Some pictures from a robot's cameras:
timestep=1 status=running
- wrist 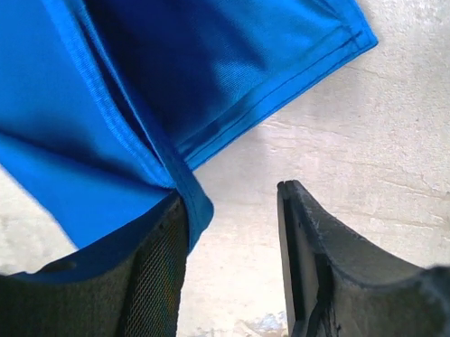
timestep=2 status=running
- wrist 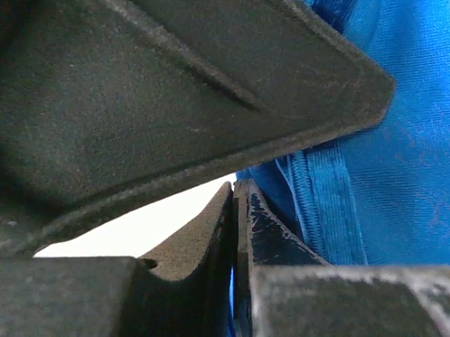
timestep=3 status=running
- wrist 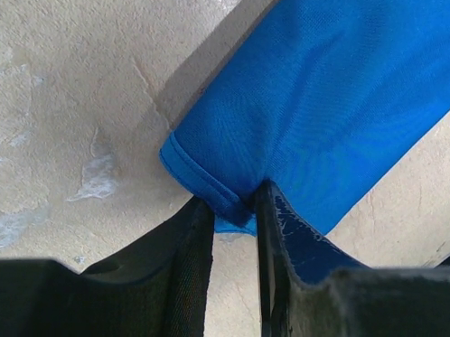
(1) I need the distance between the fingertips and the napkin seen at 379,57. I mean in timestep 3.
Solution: Roughly 7 cm
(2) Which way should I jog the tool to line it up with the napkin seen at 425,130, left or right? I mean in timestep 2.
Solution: Right
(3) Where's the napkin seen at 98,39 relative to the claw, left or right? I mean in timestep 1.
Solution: Left
